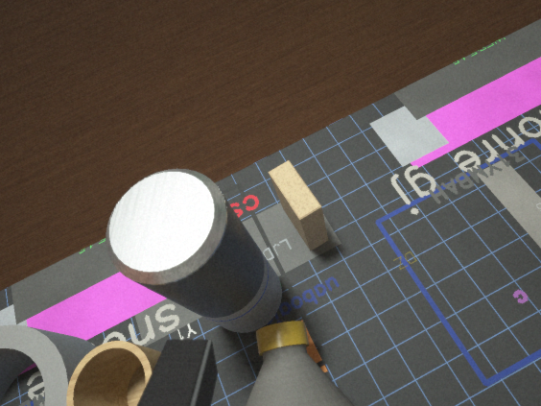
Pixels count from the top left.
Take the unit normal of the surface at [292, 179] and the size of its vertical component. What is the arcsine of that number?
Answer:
90 degrees
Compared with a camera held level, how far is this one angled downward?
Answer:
60 degrees
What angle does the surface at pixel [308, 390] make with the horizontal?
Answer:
42 degrees
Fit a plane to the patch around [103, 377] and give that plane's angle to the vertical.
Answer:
2 degrees
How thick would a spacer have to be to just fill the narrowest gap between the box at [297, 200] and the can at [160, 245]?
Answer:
3.0cm
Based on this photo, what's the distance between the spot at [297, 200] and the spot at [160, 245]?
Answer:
10.5cm
